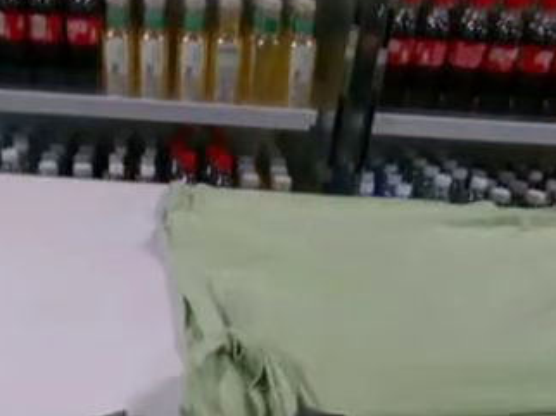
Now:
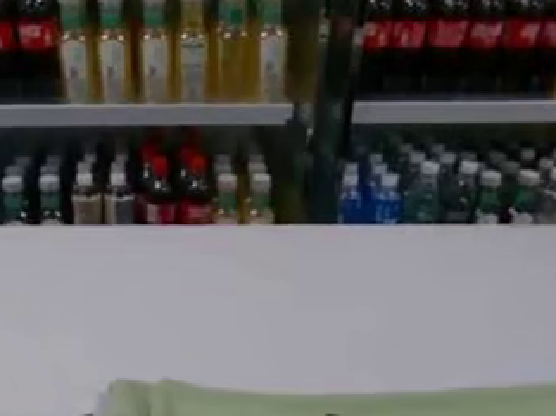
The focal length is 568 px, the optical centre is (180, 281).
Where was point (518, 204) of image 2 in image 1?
hidden
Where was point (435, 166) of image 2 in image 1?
[448, 180]
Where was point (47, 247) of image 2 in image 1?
[111, 199]
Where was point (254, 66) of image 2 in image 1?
[283, 73]
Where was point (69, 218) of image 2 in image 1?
hidden
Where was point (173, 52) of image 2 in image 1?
[209, 55]
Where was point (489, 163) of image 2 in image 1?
[499, 180]
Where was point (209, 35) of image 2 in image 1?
[244, 41]
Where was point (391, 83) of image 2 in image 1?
[410, 98]
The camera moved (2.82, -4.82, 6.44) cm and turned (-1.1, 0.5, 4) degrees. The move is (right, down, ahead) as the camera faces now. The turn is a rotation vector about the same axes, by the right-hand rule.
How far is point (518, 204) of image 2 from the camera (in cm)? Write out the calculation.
In image 1: hidden, so can't triangulate
Depth by eye ≈ 118.1 cm
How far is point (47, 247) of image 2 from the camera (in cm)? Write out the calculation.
In image 1: (111, 199)
Lens distortion: small
Without the rotation = (111, 199) rotated by (1.1, -0.5, -4) degrees = (100, 193)
Shift in y = 193 − 247 = -54 px
Pixels from centre = 193 − 281 = -88 px
Depth = (focal length × move down − pixels from centre × move ahead) / shift = (568 × (-4.82) − (-88) × 6.44) / (-54) = (-2737.76 − (-566.72)) / (-54) = -2171.04 / (-54) = 40.2 cm
